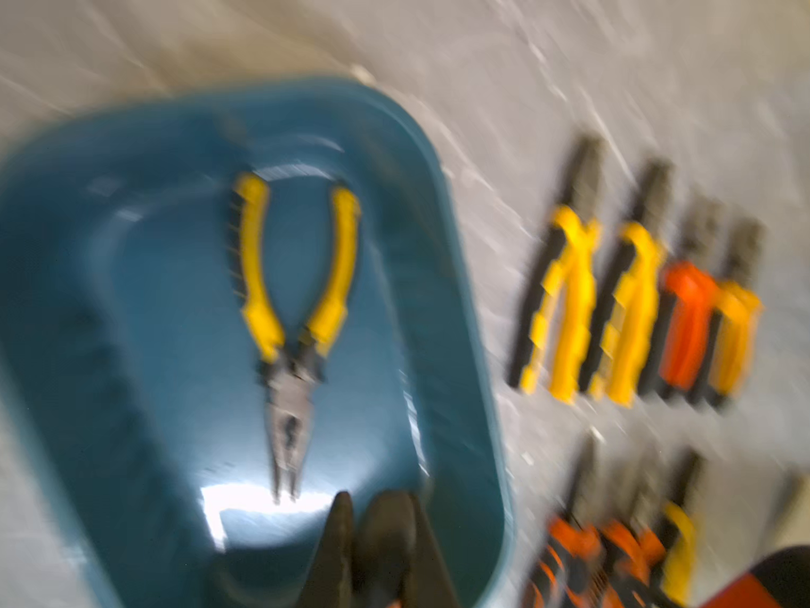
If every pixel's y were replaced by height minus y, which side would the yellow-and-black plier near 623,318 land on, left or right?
right
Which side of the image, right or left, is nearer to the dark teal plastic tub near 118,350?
left
